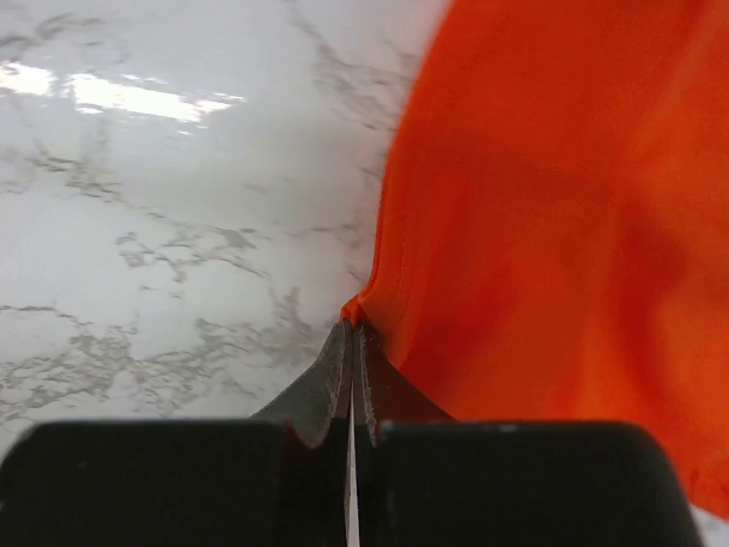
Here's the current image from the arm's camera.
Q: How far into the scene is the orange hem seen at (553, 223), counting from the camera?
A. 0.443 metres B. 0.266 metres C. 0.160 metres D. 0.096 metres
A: C. 0.160 metres
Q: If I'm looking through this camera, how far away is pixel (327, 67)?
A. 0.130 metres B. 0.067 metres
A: A. 0.130 metres
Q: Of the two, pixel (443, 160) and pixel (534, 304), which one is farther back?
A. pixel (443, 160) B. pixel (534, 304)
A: B. pixel (534, 304)
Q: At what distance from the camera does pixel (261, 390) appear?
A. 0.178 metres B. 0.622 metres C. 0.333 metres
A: A. 0.178 metres
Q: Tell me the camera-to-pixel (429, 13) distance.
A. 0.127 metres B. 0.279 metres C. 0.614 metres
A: A. 0.127 metres
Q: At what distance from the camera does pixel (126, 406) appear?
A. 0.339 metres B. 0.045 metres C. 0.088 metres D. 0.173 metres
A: D. 0.173 metres
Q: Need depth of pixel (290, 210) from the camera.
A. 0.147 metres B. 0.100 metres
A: A. 0.147 metres
